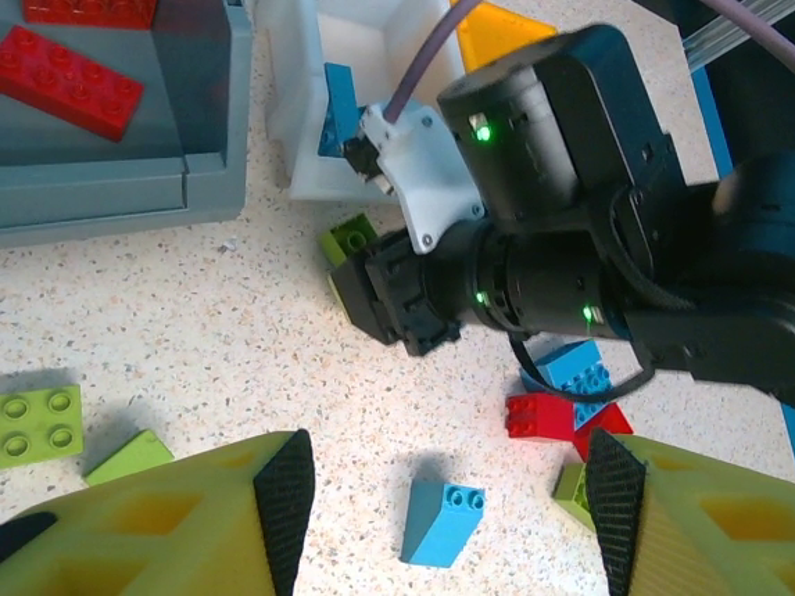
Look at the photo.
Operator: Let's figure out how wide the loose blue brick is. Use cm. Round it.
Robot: 4
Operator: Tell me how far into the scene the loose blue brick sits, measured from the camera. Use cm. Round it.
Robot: 32
